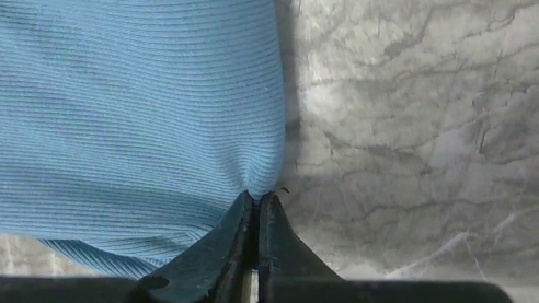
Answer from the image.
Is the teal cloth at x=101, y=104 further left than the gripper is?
Yep.

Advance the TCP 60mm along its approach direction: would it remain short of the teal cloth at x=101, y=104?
Nope.

